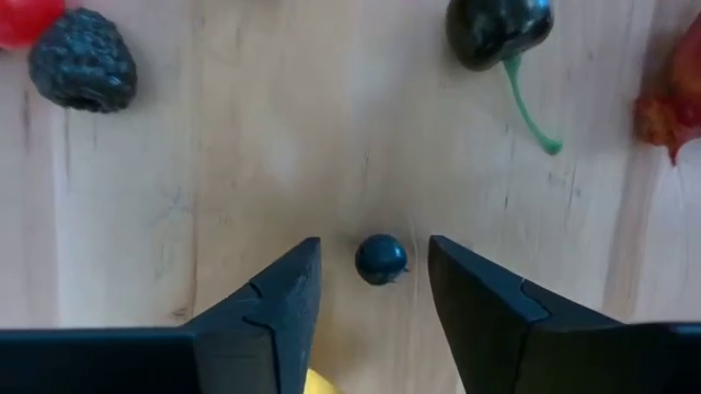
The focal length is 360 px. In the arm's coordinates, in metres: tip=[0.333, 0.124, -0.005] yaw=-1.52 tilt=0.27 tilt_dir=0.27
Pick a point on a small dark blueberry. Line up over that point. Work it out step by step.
Small dark blueberry: at (381, 259)
Where the gripper would land: (382, 256)
Error right in the image ≈ 0.000 m
Error up in the image ≈ 0.000 m
Image right, in the arm's axes = (cos(yaw), sin(yaw)) = (cos(-1.52), sin(-1.52)) = (0.051, -0.999)
Image up, in the arm's axes = (-sin(yaw), cos(yaw)) = (0.999, 0.051)
Move = error right · image right + error up · image up = 0.000 · (0.051, -0.999) + 0.000 · (0.999, 0.051) = (0.000, 0.000) m
Target = tip + move = (0.333, 0.124) + (0.000, 0.000) = (0.333, 0.124) m
Length of the move = √(0.000² + 0.000²) = 0.000 m
Already lined up (within 0.02 m)? 0.000 < 0.02, so yes
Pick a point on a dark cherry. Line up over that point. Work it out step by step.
Dark cherry: at (498, 26)
Where the gripper would land: (382, 256)
Error right in the image ≈ 0.027 m
Error up in the image ≈ 0.062 m
Image right, in the arm's axes = (cos(yaw), sin(yaw)) = (cos(-1.52), sin(-1.52)) = (0.051, -0.999)
Image up, in the arm's axes = (-sin(yaw), cos(yaw)) = (0.999, 0.051)
Move = error right · image right + error up · image up = 0.027 · (0.051, -0.999) + 0.062 · (0.999, 0.051) = (0.063, -0.024) m
Target = tip + move = (0.333, 0.124) + (0.063, -0.024) = (0.396, 0.100) m
Length of the move = √(0.063² + (-0.024)²) = 0.067 m
Already lined up (within 0.02 m)? 0.067 ≥ 0.02, so no
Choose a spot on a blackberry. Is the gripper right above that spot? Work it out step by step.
Blackberry: at (81, 60)
Where the gripper would land: (382, 256)
Error right in the image ≈ -0.076 m
Error up in the image ≈ 0.055 m
Image right, in the arm's axes = (cos(yaw), sin(yaw)) = (cos(-1.52), sin(-1.52)) = (0.051, -0.999)
Image up, in the arm's axes = (-sin(yaw), cos(yaw)) = (0.999, 0.051)
Move = error right · image right + error up · image up = -0.076 · (0.051, -0.999) + 0.055 · (0.999, 0.051) = (0.051, 0.079) m
Target = tip + move = (0.333, 0.124) + (0.051, 0.079) = (0.384, 0.203) m
Length of the move = √(0.051² + 0.079²) = 0.094 m
Lined up (within 0.02 m)? 0.094 ≥ 0.02, so no
